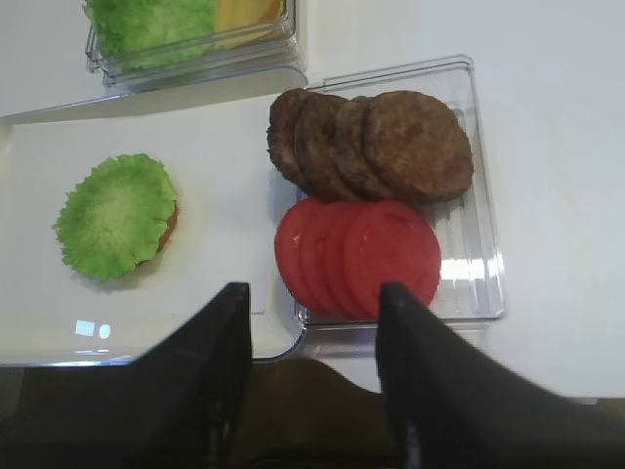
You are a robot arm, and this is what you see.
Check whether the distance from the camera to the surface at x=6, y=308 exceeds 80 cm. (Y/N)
N
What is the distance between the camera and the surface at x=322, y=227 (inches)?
12.6 in
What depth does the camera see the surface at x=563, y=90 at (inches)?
14.5 in
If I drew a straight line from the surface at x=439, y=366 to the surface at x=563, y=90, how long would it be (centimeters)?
36.0 cm
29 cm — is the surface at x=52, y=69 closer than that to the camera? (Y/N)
N
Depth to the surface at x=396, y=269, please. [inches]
12.8 in
